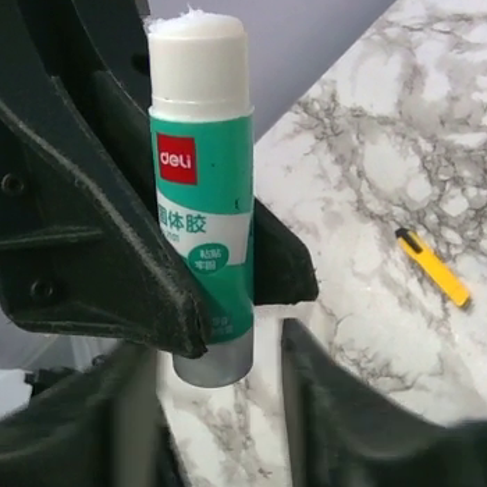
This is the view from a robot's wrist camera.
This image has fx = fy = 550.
Distance of the white cap seen at (198, 49) from the gripper fingertips? Round it.
8 cm

Is the separation between the glue stick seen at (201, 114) and the tool tip below 4.4 cm? Write 1 for yes and 0 for no.
0

